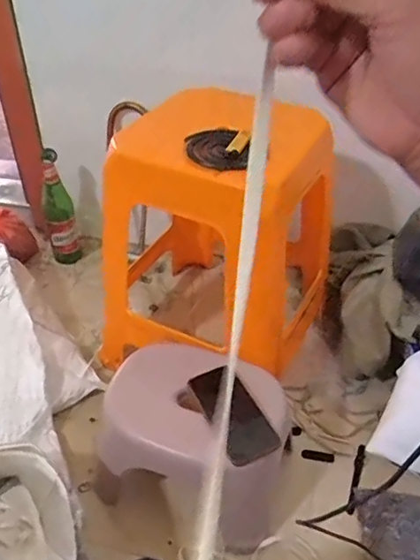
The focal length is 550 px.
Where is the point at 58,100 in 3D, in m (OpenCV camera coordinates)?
(-0.335, -0.398, 1.214)

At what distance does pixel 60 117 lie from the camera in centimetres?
124.2

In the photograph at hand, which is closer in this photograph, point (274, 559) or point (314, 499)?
point (274, 559)

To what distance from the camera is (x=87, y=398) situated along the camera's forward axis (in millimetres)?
1064

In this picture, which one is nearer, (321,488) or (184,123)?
(184,123)

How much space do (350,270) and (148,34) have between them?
60.5 cm

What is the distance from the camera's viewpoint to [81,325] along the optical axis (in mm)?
1214

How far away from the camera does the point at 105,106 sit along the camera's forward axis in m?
1.18

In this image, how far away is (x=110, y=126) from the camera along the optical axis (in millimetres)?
1212

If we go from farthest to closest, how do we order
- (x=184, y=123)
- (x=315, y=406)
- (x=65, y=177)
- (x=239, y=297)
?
(x=65, y=177) > (x=315, y=406) > (x=184, y=123) > (x=239, y=297)

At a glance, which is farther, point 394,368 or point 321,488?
point 394,368

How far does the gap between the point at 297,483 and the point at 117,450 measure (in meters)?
0.34

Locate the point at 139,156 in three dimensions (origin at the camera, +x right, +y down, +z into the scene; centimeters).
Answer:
(-10.6, -18.5, 82.4)

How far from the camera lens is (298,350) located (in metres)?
1.12

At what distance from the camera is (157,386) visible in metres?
0.87

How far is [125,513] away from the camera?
34.36 inches

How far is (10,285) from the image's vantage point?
111.5cm

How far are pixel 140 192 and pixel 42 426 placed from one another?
0.46 metres

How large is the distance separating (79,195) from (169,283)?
315mm

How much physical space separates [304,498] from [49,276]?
0.82 m

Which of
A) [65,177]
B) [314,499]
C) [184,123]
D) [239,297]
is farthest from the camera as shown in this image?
[65,177]

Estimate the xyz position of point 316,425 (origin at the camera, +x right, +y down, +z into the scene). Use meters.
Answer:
(0.202, 0.278, 1.041)

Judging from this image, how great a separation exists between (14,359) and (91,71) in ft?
1.97
